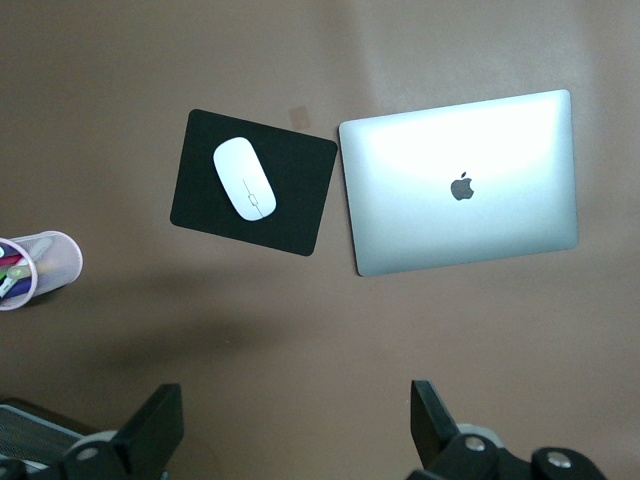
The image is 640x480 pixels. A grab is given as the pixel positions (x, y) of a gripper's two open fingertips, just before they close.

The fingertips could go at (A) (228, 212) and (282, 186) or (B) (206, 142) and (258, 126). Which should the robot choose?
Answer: A

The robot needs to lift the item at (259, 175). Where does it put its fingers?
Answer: [[221, 190], [271, 167]]

